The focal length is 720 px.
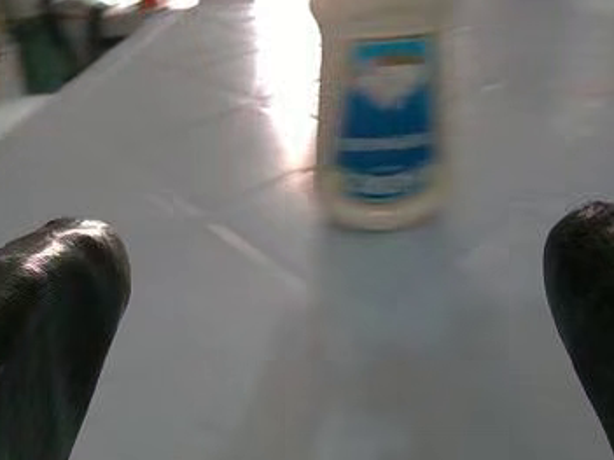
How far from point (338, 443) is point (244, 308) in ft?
0.251

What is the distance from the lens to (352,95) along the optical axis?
0.278 metres

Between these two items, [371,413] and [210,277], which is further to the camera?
[210,277]

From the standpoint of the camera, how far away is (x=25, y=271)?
0.077 m

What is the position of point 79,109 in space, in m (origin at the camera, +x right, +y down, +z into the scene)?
(-0.166, -0.088, 0.514)

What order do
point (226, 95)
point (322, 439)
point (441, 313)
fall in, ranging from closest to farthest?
point (322, 439) → point (441, 313) → point (226, 95)

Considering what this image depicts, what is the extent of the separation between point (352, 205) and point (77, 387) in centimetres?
22.3

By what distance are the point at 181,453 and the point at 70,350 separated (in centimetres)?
12.9

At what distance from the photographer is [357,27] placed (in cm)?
26.5

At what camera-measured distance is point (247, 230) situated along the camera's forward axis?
12.48 inches

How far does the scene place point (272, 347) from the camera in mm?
241

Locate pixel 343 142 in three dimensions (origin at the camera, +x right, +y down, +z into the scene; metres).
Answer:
(0.014, -0.035, 0.289)

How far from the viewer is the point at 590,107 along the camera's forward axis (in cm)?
41.5

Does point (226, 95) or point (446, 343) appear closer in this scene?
point (446, 343)

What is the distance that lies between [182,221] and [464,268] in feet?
0.435

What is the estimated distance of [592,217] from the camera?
0.095m

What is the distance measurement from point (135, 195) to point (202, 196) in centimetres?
3.8

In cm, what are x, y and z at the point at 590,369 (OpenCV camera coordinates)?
(3.5, 1.7, 9.0)

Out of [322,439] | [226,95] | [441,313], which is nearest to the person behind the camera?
[322,439]

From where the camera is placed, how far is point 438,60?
0.278m

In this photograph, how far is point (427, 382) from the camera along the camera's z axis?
21.8 centimetres

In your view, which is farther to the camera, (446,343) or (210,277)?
(210,277)

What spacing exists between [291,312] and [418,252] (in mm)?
61
